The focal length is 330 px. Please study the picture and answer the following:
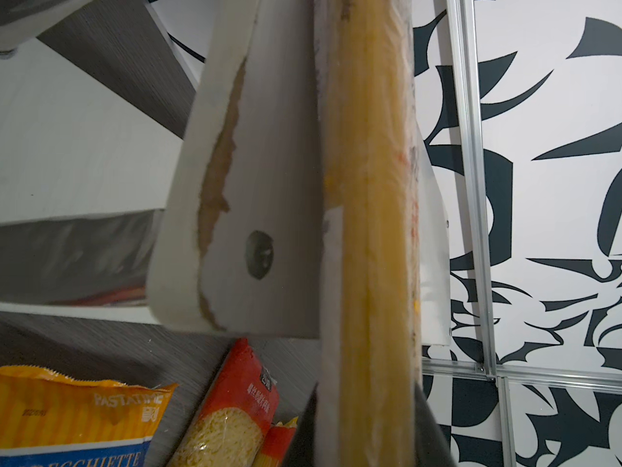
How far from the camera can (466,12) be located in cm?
34.7

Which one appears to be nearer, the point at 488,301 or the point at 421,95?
the point at 421,95

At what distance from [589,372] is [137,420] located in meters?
1.047

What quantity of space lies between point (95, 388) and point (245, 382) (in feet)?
0.705

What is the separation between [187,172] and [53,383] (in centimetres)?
35.6

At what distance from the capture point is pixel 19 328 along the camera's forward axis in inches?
13.58

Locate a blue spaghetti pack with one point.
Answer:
(370,239)

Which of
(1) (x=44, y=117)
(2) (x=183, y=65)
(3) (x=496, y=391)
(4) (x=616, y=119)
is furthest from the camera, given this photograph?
(3) (x=496, y=391)

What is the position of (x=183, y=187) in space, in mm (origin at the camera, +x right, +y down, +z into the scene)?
(-27, -10, 76)

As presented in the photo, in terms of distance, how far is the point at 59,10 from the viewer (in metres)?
0.211

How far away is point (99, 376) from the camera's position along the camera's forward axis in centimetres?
40.3

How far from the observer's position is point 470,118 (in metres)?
0.436

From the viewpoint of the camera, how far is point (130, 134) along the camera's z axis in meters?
0.360

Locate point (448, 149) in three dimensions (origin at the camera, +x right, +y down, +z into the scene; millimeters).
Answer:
(227, -129, 503)

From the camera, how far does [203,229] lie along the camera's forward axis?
73 mm

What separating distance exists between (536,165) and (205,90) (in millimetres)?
541

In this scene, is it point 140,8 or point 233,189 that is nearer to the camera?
point 233,189

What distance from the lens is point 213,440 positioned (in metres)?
0.488
